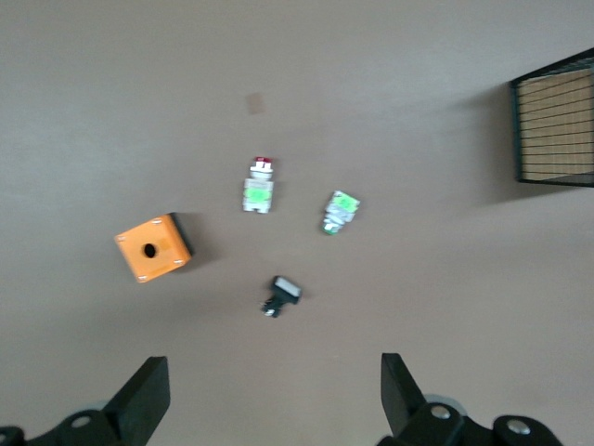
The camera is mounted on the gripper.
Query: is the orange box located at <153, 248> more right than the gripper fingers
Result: No.
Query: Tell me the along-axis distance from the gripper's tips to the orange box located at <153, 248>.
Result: 35.5 cm from the fingertips.
